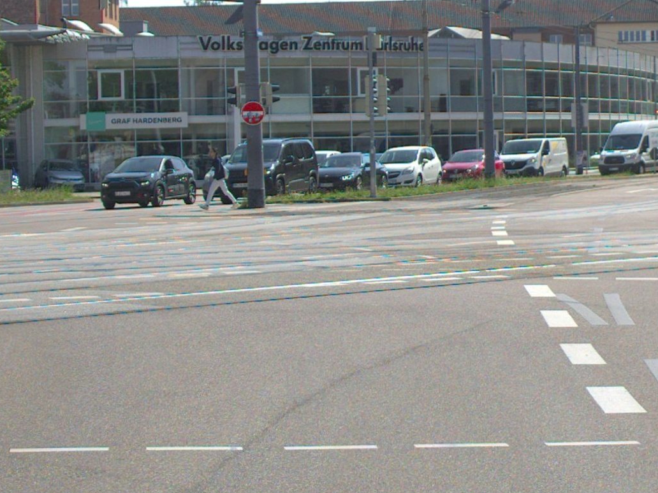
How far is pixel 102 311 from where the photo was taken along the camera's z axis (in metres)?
20.4

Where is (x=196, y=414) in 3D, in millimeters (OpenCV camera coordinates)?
(-790, 996, 13132)

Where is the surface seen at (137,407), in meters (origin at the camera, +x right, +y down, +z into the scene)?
(-1.17, 0.98, 13.44)

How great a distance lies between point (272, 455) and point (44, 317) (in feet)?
28.6

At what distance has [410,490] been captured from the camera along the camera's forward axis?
10.1 meters

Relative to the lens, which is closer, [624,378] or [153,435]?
[153,435]

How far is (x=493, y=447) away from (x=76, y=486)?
2.45 m

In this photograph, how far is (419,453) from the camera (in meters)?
11.4

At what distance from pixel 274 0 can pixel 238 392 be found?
138 ft

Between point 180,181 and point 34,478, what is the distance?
52624 millimetres

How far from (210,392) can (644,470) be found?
161 inches

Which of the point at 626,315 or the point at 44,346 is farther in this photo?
the point at 626,315

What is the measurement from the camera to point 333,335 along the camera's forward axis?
18.0 meters

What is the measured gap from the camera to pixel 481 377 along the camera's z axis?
49.6 feet

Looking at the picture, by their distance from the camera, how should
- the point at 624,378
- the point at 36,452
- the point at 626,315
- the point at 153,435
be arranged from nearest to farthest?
the point at 36,452 < the point at 153,435 < the point at 624,378 < the point at 626,315

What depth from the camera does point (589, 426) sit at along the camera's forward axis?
12.5 metres

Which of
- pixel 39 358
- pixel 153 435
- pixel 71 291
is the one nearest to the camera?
pixel 153 435

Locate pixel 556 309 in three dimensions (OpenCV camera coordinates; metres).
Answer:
(2.12, 0.58, 20.35)

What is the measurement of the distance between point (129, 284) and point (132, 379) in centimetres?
973

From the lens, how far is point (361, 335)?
18047 millimetres

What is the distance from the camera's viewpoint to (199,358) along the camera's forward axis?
16490 mm

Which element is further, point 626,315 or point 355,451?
point 626,315

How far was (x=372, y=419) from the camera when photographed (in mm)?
12932
